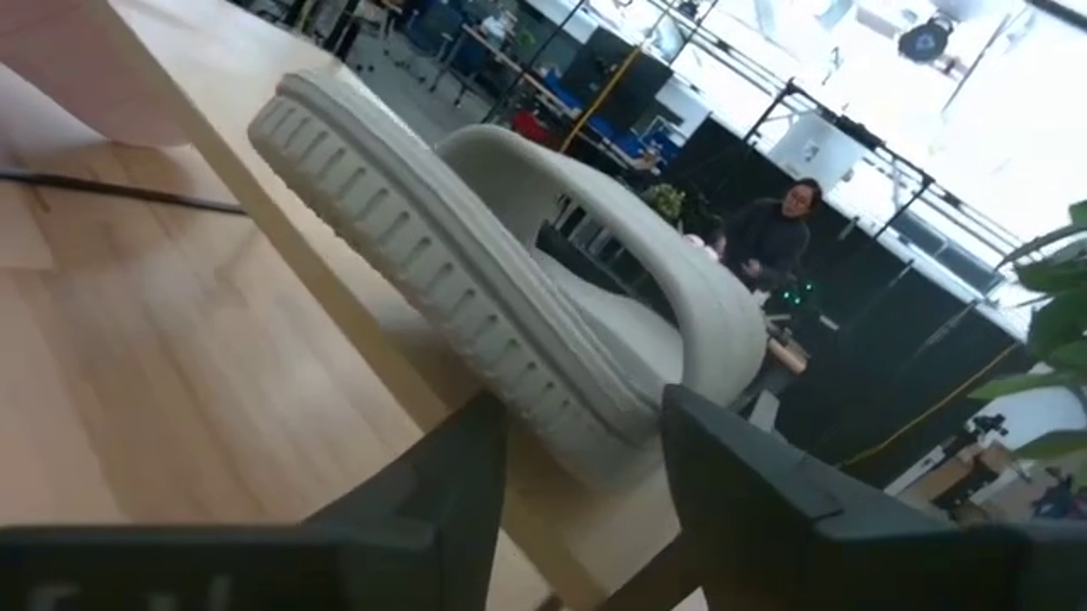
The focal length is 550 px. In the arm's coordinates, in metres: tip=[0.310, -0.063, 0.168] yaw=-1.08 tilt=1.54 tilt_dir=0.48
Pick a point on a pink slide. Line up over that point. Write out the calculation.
Pink slide: pixel (58, 51)
Spot straight below the gripper: (594, 400)
Offset right in the picture ~ -0.286 m
Offset up in the picture ~ 0.255 m
Picture right, in the arm's axes = (cos(yaw), sin(yaw)) = (cos(-1.08), sin(-1.08)) = (0.471, -0.882)
Picture up, in the arm's axes = (-sin(yaw), cos(yaw)) = (0.882, 0.471)
Move = offset right * picture right + offset up * picture up = -0.286 * (0.471, -0.882) + 0.255 * (0.882, 0.471) = (0.090, 0.372) m
New position = tip + move = (0.310, -0.063) + (0.090, 0.372) = (0.400, 0.309) m
Length of the move = sqrt(0.090**2 + 0.372**2) = 0.383 m
Lined up to begin with (within 0.02 m)? 0.383 >= 0.02, so no
